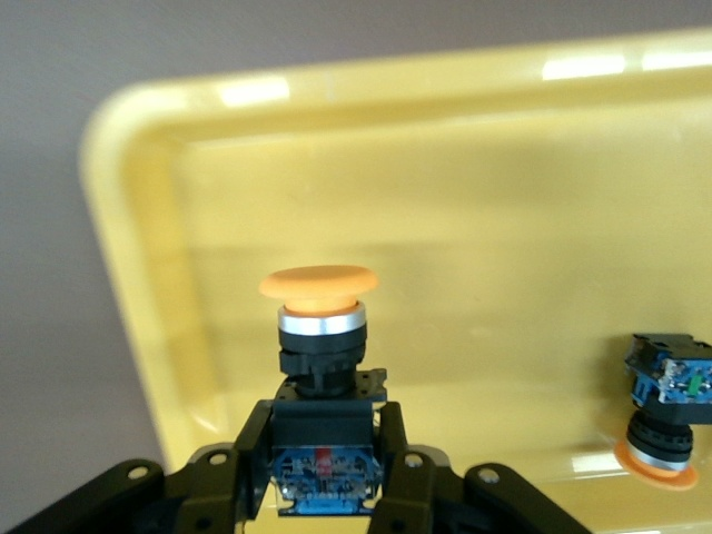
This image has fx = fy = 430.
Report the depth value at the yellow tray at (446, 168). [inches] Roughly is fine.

The depth of the yellow tray at (446, 168) is 8 in.

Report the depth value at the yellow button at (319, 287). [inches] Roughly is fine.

The depth of the yellow button at (319, 287) is 6 in.

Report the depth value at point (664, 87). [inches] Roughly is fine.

The depth of point (664, 87) is 8 in.

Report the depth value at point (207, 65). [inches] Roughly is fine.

The depth of point (207, 65) is 7 in.

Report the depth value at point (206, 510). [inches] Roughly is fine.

The depth of point (206, 510) is 4 in.

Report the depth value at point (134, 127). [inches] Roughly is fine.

The depth of point (134, 127) is 7 in.

